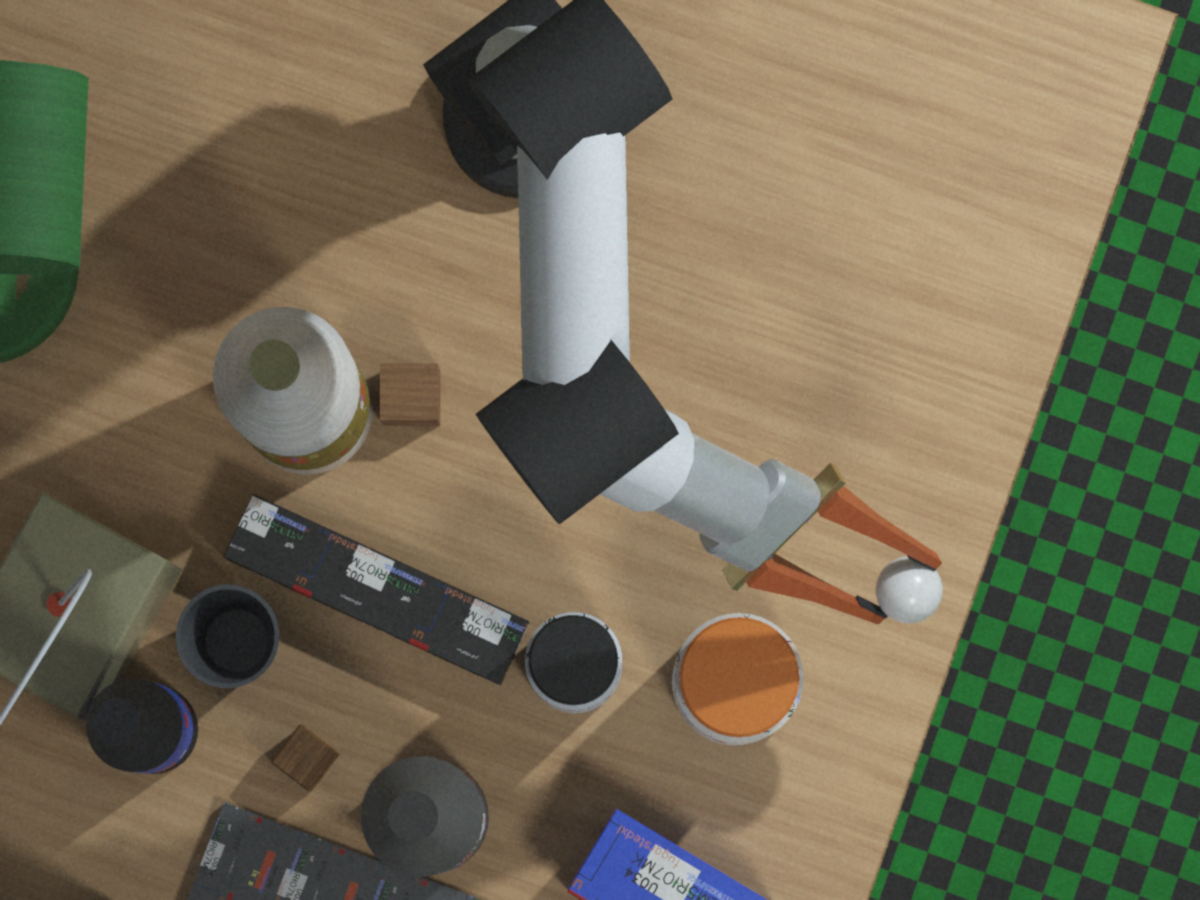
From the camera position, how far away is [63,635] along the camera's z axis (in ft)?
9.76

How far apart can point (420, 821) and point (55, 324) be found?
50.9 centimetres

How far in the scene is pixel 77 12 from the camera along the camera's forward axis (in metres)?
3.12

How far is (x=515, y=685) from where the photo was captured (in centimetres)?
308.2

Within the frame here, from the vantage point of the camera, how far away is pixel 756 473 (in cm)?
278.4

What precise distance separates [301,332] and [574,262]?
0.25m

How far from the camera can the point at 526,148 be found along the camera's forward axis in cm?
264.5

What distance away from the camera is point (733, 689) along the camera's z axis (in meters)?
2.96

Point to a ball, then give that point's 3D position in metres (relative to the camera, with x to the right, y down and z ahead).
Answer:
[908,591], at (0.195, 0.090, 2.897)

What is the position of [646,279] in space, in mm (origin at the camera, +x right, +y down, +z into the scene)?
(32, -116, 3105)

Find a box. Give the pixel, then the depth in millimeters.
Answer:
[376,589], 3051 millimeters

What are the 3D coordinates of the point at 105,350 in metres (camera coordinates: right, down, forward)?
(-0.335, -0.067, 3.102)

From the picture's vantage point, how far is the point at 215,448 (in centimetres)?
309.6

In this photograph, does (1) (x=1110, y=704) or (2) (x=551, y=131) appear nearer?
(2) (x=551, y=131)

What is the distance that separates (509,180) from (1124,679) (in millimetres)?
975

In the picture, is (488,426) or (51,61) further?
(51,61)

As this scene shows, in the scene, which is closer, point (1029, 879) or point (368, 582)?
point (368, 582)

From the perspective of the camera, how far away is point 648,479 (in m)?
2.71

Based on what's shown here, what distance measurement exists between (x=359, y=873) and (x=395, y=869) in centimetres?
18.1
